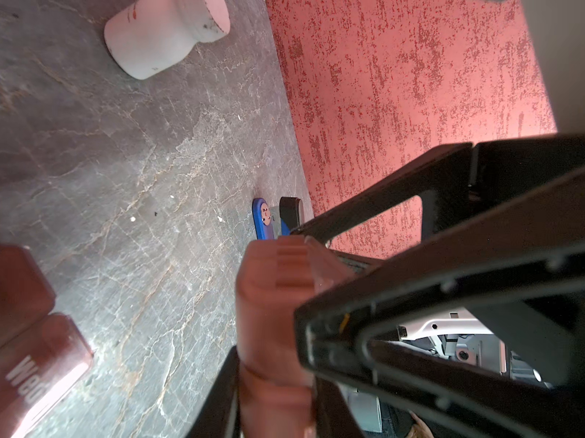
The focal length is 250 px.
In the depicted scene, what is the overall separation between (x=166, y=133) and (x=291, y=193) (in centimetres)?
30.5

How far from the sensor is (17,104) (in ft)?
0.330

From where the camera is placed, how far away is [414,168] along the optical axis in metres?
0.101

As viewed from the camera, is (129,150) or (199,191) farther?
(199,191)

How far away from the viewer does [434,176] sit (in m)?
0.100

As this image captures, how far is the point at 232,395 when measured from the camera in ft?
0.199

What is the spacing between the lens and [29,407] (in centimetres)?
7.7

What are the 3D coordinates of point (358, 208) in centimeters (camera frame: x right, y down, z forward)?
(2.6, -0.4, 10.1)

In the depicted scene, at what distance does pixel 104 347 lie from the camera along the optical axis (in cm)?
12.2

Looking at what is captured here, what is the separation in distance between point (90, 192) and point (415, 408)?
16.2cm

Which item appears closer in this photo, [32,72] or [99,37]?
[32,72]

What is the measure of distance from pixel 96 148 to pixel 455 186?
0.179 m

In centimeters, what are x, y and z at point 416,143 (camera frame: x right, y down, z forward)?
(28.0, -16.0, 58.7)

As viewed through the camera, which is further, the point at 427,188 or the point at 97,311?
the point at 97,311

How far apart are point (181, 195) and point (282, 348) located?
165 mm

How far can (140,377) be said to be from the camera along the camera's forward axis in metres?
0.139

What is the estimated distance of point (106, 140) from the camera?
13.8cm
